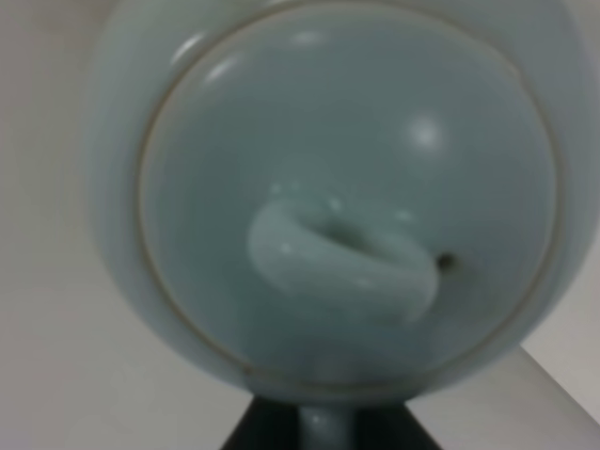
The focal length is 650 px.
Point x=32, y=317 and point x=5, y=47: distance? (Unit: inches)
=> roughly 4.6 in
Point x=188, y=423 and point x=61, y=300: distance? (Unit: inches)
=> roughly 3.4 in
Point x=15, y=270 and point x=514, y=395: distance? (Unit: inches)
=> roughly 9.9 in
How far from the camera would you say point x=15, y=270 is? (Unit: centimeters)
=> About 28.3 cm.
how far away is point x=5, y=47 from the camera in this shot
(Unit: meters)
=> Point x=5, y=47 sits about 0.250 m away.
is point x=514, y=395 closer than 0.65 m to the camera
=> Yes.
